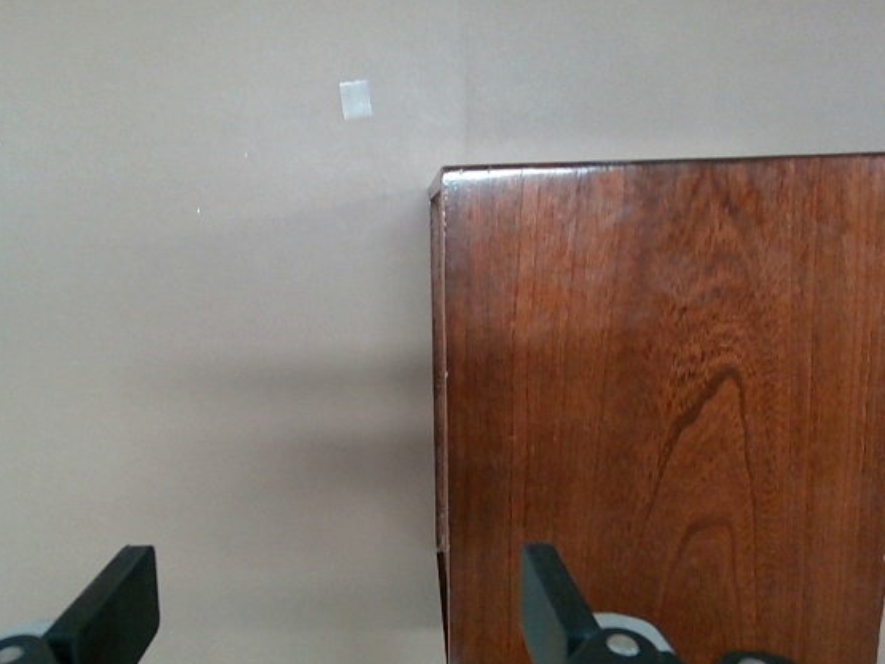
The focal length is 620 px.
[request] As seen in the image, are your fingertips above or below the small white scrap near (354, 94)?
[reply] Below
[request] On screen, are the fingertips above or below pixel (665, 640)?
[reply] Above
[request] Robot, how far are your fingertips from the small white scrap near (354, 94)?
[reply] Approximately 443 mm
